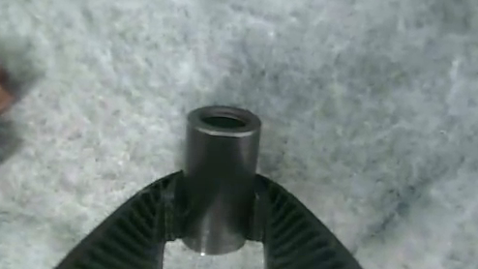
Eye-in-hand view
Let's figure out how wide the sleeve located at column 222, row 145 is. Use a full sentence.

The sleeve located at column 222, row 145 is roughly 1.7 cm across.

how long is the thing, the sleeve located at column 222, row 145
Use a full sentence.

The actual length of the sleeve located at column 222, row 145 is close to 3.7 cm.

